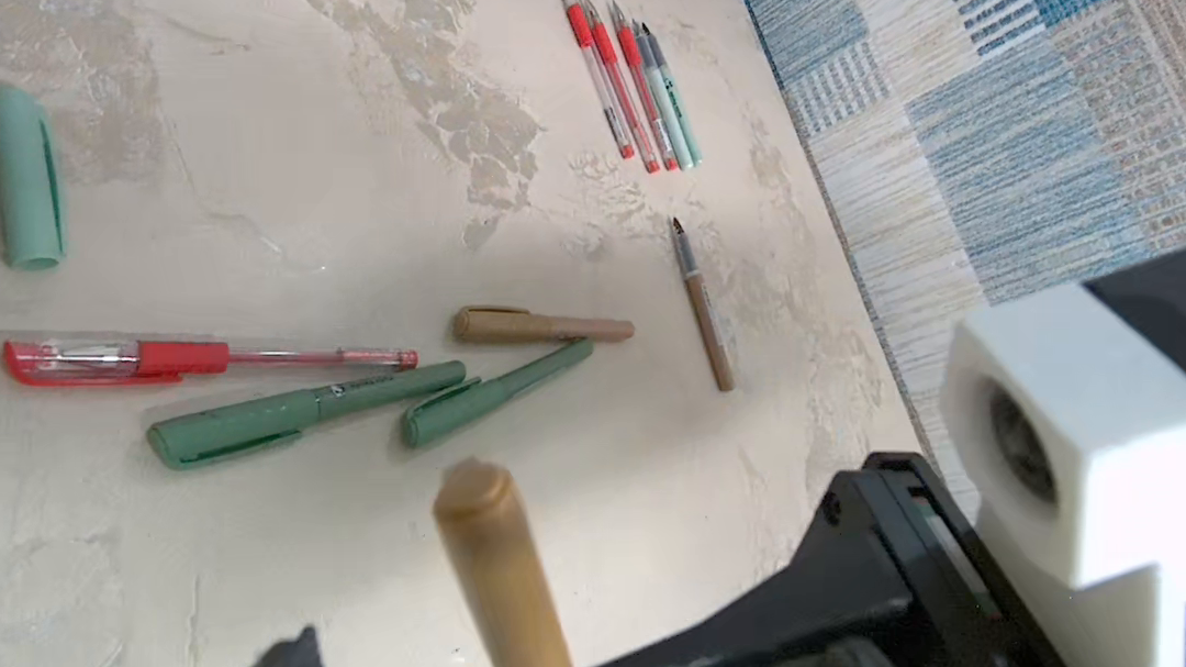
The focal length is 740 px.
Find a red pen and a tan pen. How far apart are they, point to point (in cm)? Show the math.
Red pen: at (603, 40), depth ≈ 56.2 cm
Tan pen: at (691, 268), depth ≈ 53.9 cm
Gap in the image plane ≈ 17.4 cm
Depth gap = 56.2 − 53.9 = 2.3 cm
Distance = √(gap in the image plane² + depth gap²) = √(17.4² + 2.3²) = 17.6 cm
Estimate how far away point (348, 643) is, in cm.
27.3
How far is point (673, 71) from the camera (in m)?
0.65
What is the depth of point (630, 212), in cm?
51.8
